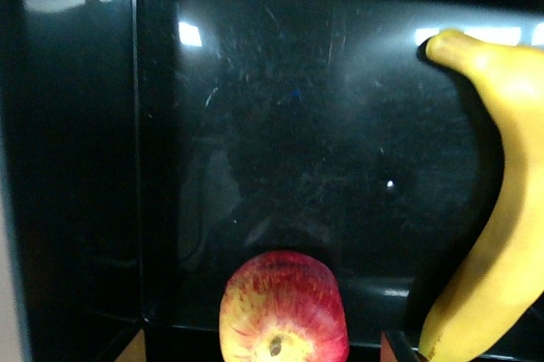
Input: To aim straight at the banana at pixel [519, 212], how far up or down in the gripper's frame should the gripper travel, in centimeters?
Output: up: 5.5 centimetres
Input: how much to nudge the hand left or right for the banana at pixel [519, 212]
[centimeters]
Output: right: 12.8 centimetres
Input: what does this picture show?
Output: a red and yellow apple and a yellow banana are sitting in a shiny black tray.
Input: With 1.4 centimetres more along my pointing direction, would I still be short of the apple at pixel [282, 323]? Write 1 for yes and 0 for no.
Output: 1
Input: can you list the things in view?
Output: an apple, a banana and a black tray
